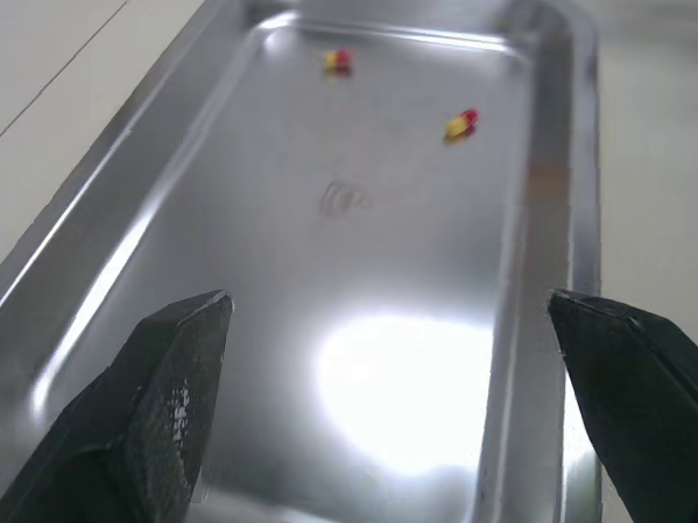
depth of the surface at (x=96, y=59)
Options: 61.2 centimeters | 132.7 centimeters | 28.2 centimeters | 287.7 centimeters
28.2 centimeters
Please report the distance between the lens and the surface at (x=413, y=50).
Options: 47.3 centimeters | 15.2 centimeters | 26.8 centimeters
26.8 centimeters
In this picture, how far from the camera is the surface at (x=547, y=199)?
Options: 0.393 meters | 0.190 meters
0.190 meters
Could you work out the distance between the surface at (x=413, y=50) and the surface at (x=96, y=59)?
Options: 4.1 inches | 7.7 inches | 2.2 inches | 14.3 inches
7.7 inches
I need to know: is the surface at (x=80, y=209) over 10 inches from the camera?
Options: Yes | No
No
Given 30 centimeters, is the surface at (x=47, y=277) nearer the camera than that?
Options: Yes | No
Yes
